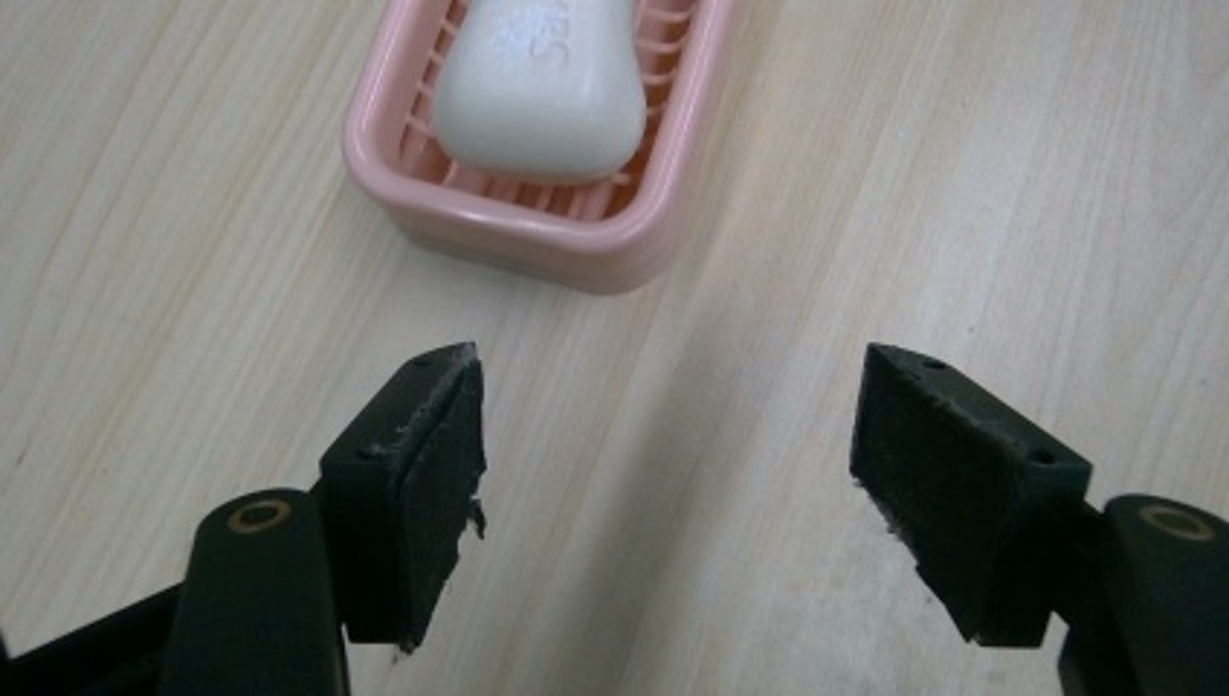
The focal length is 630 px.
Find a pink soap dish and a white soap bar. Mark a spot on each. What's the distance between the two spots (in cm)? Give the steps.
Pink soap dish: at (586, 236), depth ≈ 14.5 cm
White soap bar: at (540, 91), depth ≈ 13.7 cm
Difference across the image ≈ 3.2 cm
Depth difference = 14.5 − 13.7 = 0.8 cm
Straight-line distance = √(difference across the image² + depth difference²) = √(3.2² + 0.8²) = 3.3 cm
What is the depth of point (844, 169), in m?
0.178
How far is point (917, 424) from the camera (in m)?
0.085
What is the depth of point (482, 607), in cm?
16.6
